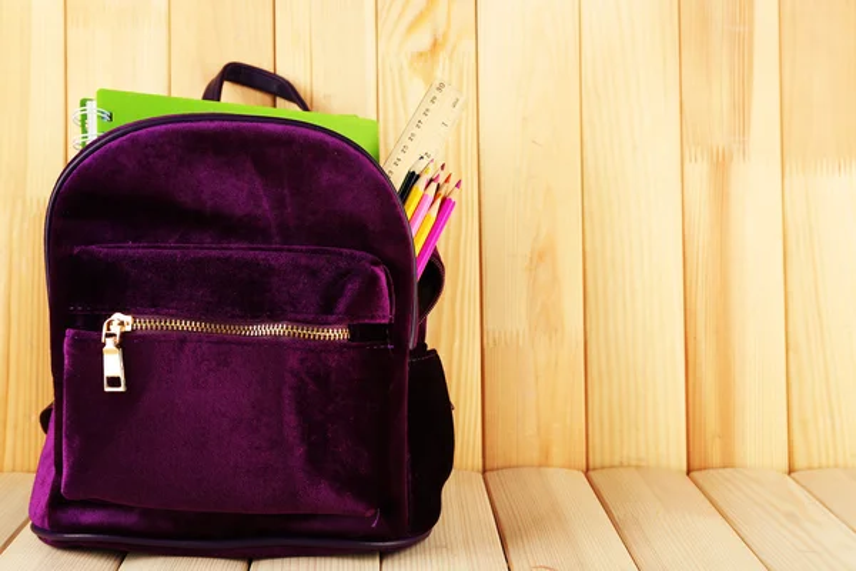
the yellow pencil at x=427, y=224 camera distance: 78.6 cm.
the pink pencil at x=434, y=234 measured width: 0.6 cm.
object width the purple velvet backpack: 23.6 cm.
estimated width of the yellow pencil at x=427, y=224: 0.6 cm.
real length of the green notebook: 20.0 cm.
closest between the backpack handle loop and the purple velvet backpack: The purple velvet backpack.
